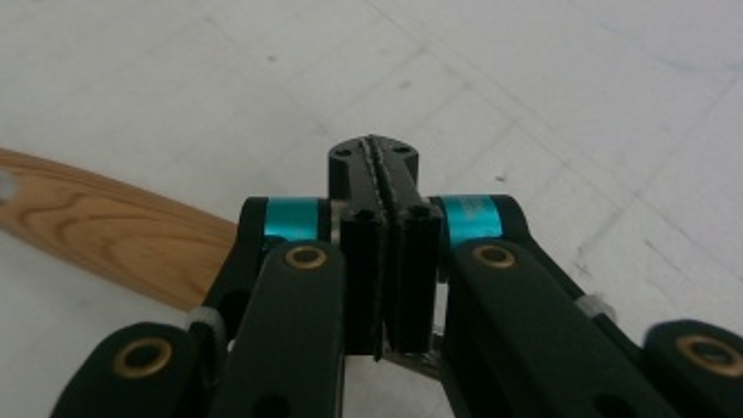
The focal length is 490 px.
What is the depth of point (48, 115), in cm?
14.5
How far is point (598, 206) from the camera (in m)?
0.139
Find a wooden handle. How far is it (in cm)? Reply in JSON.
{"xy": [135, 235], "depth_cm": 10.5}
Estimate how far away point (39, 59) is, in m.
0.155
